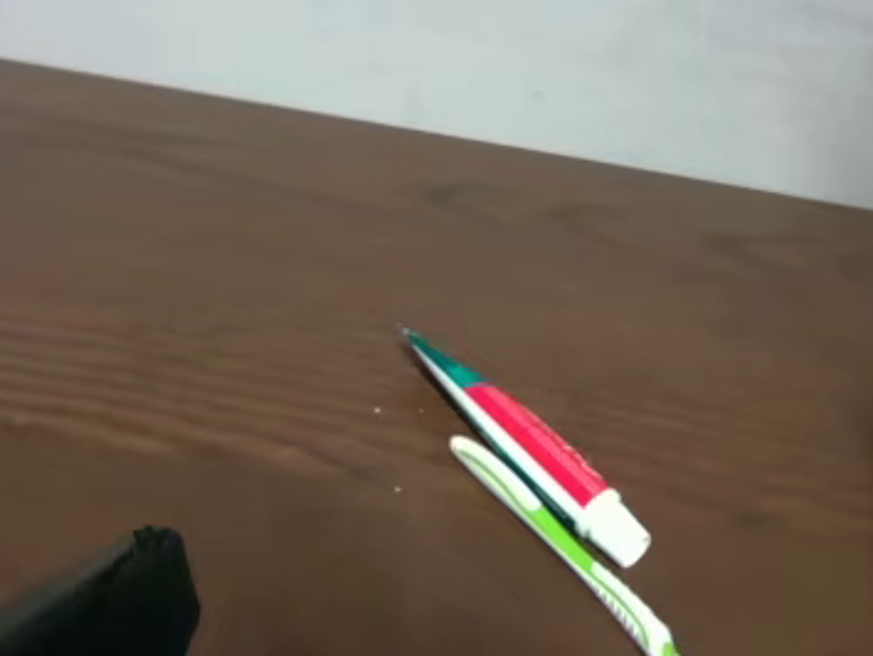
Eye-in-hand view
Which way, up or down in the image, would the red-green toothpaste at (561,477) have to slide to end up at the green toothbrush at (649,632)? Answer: down
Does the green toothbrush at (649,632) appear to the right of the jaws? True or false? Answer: true
